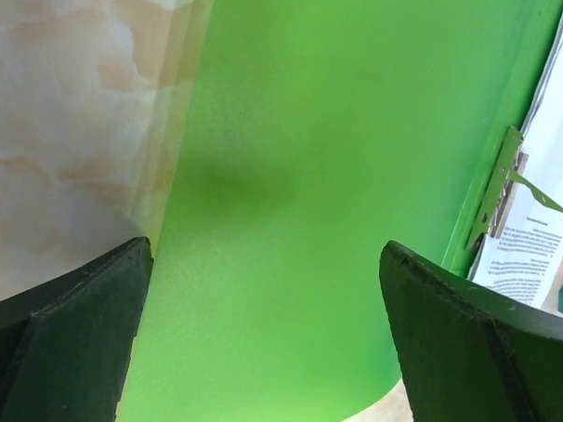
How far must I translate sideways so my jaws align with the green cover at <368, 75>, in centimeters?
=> right by 5.1 centimeters
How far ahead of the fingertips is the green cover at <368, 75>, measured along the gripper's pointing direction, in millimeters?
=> 86 millimeters
